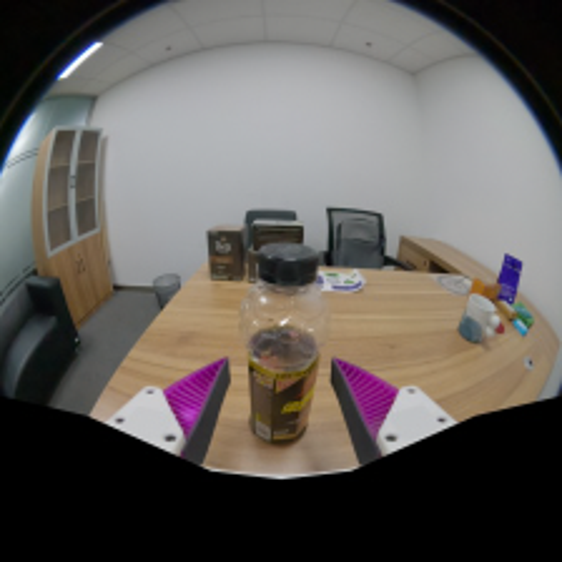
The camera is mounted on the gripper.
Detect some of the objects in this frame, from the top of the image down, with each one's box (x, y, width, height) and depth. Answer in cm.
black office chair: [324, 208, 87, 63], 129.6 cm
black office chair: [246, 208, 53, 40], 152.8 cm
dark brown box: [251, 218, 53, 33], 56.1 cm
dark brown box: [208, 226, 38, 55], 59.3 cm
wooden cabinet: [396, 236, 58, 37], 126.9 cm
plastic bottle: [241, 243, 88, 199], 13.8 cm
trash bin: [153, 273, 28, 36], 167.9 cm

